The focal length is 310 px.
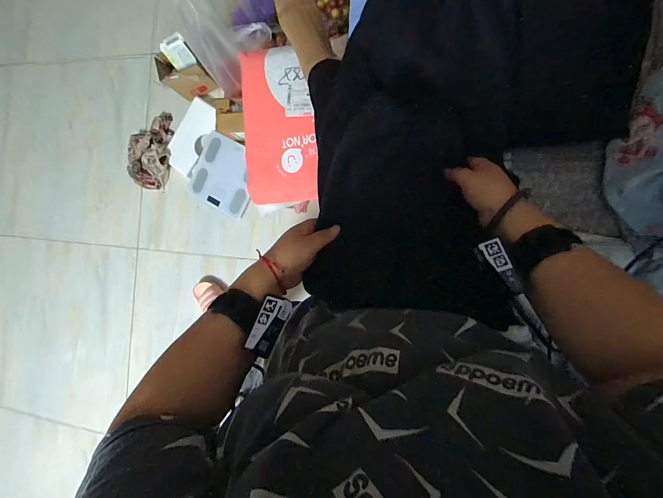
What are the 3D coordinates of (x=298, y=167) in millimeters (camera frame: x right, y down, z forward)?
(-87, -212, 809)

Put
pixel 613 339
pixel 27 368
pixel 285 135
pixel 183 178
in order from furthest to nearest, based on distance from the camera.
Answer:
pixel 27 368 → pixel 183 178 → pixel 285 135 → pixel 613 339

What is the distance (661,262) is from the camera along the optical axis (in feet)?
1.453

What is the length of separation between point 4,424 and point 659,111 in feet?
7.715

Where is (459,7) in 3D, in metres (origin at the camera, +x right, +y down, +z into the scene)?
(0.199, -0.375, 0.480)

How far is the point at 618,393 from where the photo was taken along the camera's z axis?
0.249m

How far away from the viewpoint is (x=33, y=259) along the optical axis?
1.344m

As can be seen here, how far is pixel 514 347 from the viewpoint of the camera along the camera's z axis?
313mm

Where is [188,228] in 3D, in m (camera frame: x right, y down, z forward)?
(-0.551, -0.080, 1.191)

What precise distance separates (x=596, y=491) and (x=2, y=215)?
6.717 feet

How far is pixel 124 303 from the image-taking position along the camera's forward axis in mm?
1254

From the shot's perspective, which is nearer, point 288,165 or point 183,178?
point 288,165

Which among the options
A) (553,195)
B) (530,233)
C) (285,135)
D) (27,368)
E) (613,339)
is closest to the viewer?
(613,339)

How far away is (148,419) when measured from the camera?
0.286 m

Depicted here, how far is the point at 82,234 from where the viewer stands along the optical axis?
1.290 metres

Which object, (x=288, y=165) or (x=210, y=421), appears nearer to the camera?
(x=210, y=421)

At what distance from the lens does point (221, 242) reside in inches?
45.51

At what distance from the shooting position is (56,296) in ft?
4.336

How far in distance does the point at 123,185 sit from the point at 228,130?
1.862ft

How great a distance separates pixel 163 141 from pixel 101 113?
35.1 centimetres

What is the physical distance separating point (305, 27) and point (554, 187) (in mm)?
557

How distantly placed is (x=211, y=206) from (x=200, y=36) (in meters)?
0.532

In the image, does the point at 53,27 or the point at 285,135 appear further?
the point at 53,27
